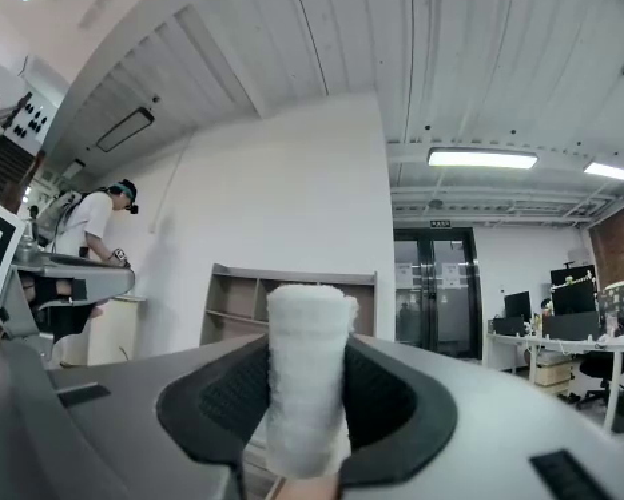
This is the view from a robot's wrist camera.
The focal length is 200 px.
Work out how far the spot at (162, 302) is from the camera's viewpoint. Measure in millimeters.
1290
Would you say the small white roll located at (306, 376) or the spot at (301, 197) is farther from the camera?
spot at (301, 197)
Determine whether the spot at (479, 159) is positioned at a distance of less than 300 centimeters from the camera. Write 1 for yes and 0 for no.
1
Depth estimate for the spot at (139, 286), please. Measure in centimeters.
141.0
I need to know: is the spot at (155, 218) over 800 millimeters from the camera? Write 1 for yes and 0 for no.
1
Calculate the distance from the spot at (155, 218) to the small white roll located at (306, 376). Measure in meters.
2.136
